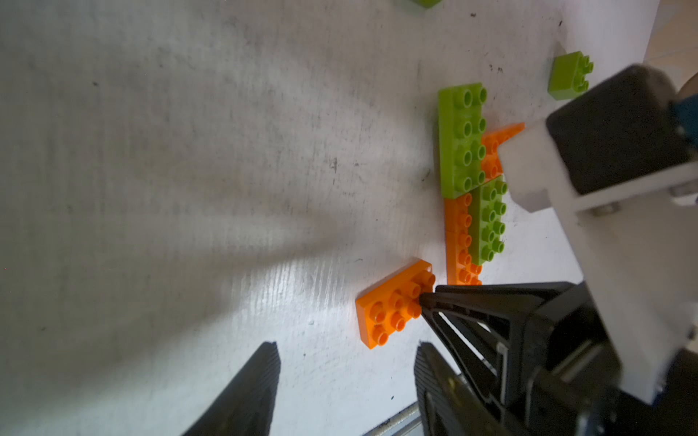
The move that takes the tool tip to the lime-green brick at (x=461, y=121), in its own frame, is 68mm to the right, 70mm up and 91mm forward.
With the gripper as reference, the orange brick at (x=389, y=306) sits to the right.
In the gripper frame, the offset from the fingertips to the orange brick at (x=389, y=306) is 27mm to the right, 32mm down and 54mm forward.
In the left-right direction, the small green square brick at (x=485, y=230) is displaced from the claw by 108mm to the right.
